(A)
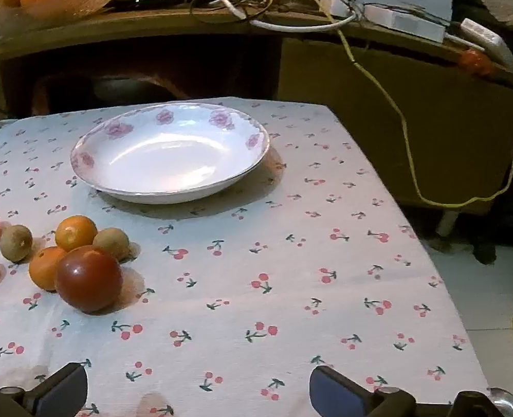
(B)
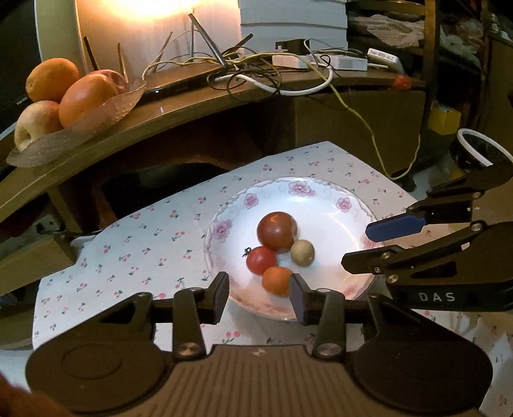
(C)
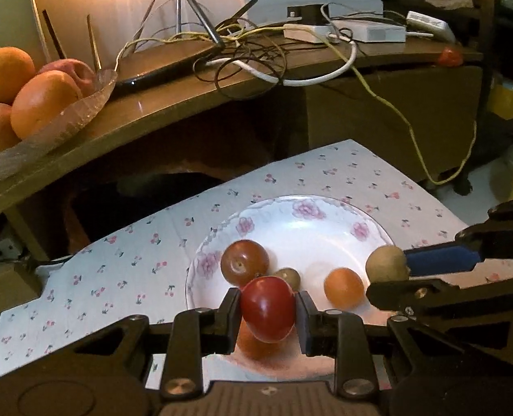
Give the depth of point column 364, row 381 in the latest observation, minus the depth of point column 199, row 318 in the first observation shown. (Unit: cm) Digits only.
-16

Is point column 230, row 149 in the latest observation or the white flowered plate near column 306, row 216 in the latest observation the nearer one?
white flowered plate near column 306, row 216 in the latest observation

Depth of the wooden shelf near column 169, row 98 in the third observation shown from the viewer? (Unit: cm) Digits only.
32

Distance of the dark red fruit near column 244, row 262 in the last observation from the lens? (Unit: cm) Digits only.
24

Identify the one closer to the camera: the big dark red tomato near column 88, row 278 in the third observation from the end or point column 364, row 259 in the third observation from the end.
big dark red tomato near column 88, row 278 in the third observation from the end

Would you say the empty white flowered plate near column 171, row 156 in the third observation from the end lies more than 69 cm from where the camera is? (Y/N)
N

